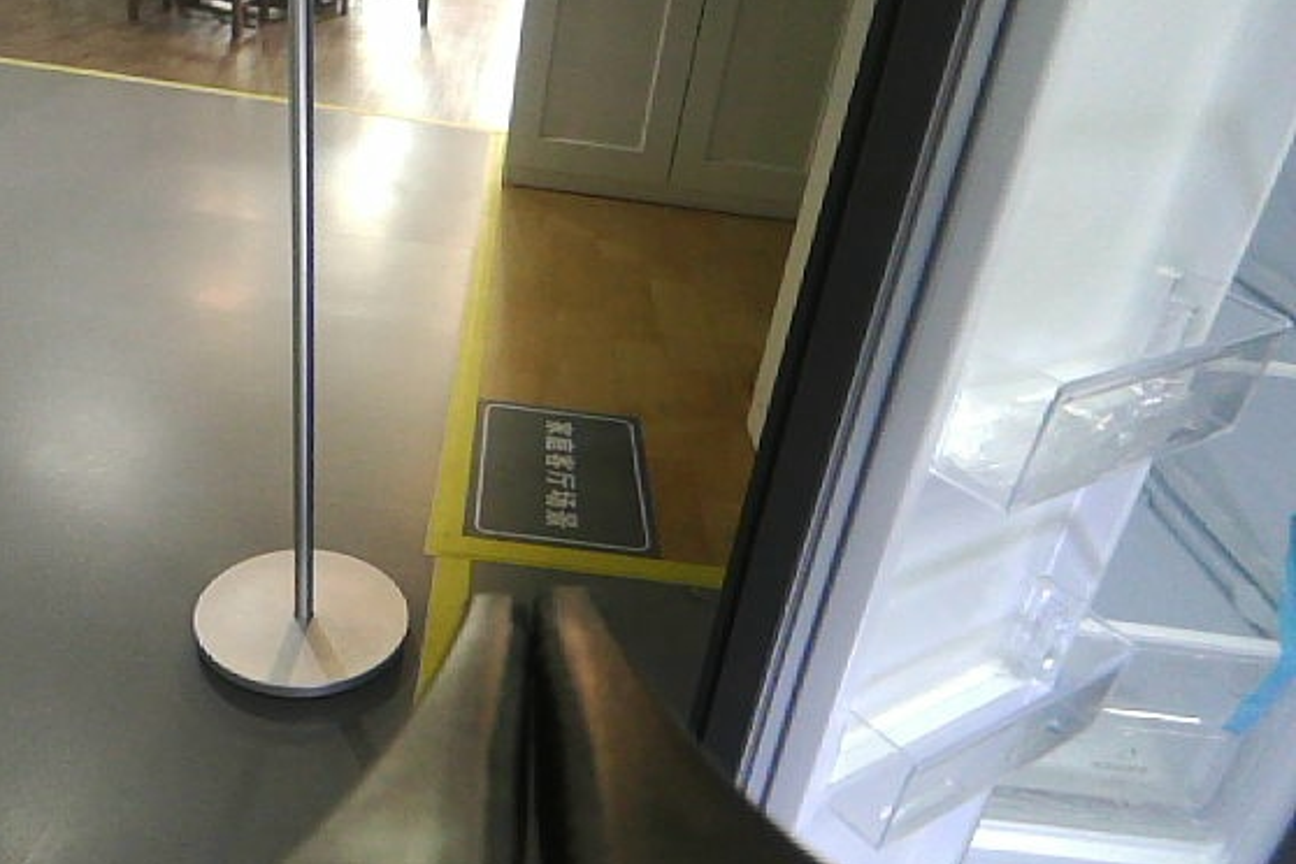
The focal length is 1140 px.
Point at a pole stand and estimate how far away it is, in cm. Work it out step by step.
Position in the image: (252, 639)
Edge pixels: (193, 623), (407, 623)
Apparent size = 407 - 193 = 214 px
True size ≈ 27.1 cm
Depth = focal length × true size / apparent size = 1140 × 27.1 / 214 = 144.4 cm
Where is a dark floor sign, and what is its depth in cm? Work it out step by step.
Position in the image: (560, 477)
Edge pixels: (475, 467), (648, 487)
Apparent size = √((648 - 475)² + (487 - 467)²) = 174 px
True size ≈ 30.0 cm
Depth = focal length × true size / apparent size = 1140 × 30.0 / 174 = 196.6 cm
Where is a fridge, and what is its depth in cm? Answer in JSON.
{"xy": [1013, 670], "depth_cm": 94.4}
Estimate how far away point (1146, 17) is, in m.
0.640
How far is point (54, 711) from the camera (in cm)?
135.3
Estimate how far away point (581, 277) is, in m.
2.830
